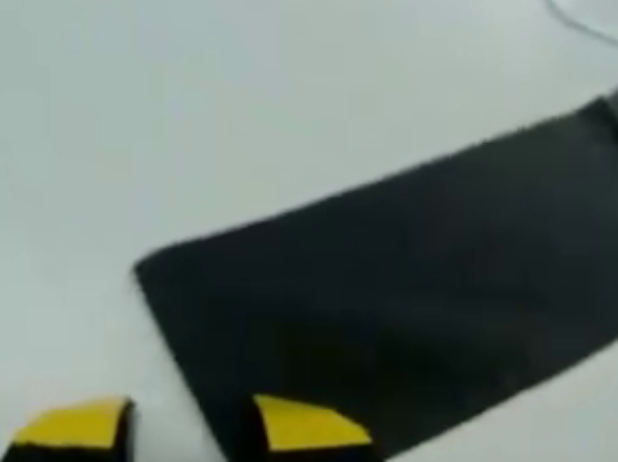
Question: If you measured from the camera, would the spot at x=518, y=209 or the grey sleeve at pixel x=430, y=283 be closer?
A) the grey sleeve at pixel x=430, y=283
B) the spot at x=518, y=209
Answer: A)

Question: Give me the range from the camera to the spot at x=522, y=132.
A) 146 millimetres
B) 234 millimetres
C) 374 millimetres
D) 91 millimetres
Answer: B)

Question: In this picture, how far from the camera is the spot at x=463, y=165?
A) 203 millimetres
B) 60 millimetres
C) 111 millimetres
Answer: A)

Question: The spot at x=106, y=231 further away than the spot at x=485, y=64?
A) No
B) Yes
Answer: A)

